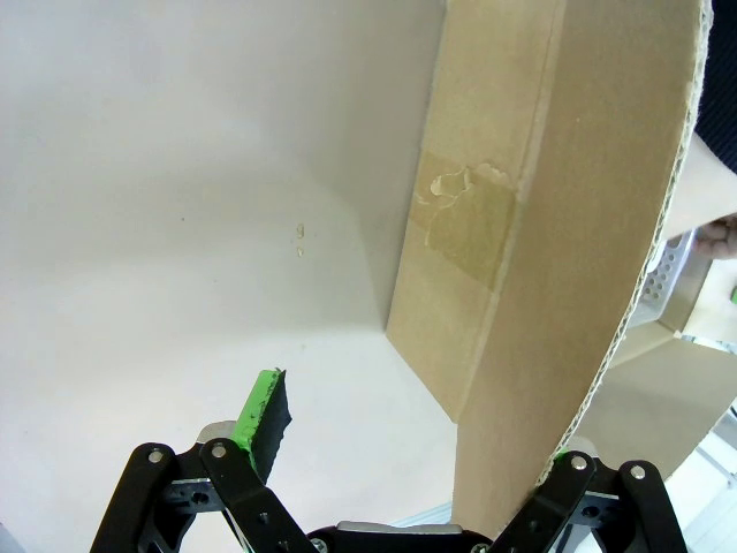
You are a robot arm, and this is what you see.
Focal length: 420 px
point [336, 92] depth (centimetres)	23
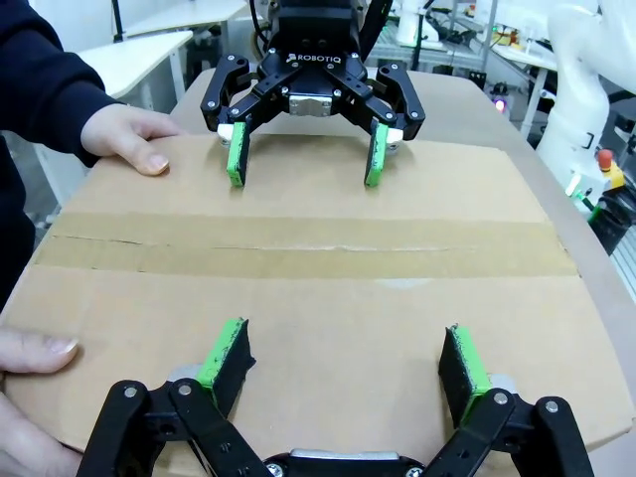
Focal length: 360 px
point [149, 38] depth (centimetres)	105
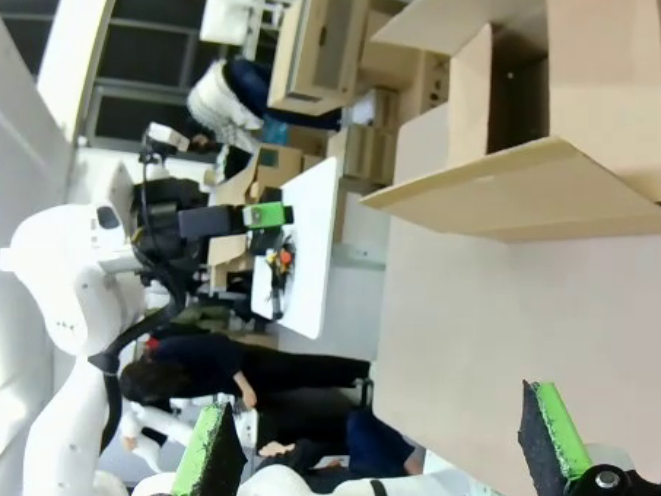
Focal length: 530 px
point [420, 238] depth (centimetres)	95
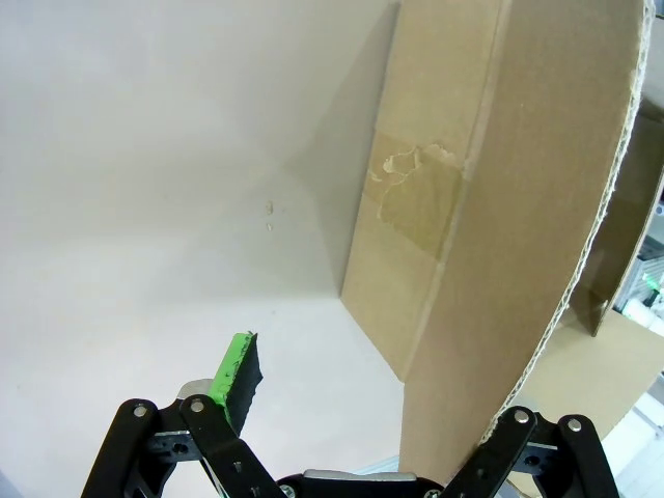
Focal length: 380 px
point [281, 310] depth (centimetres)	31
